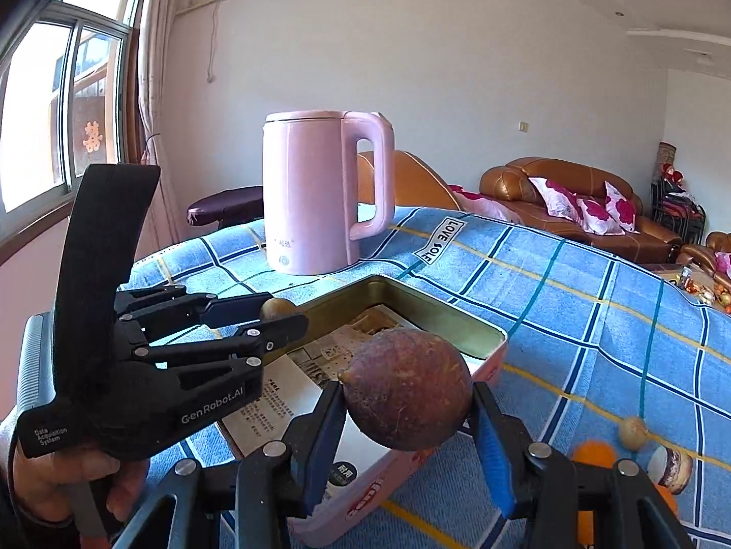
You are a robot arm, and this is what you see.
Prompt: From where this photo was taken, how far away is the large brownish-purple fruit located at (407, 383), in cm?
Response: ~9.6 cm

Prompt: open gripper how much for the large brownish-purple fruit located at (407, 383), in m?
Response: ~0.045 m

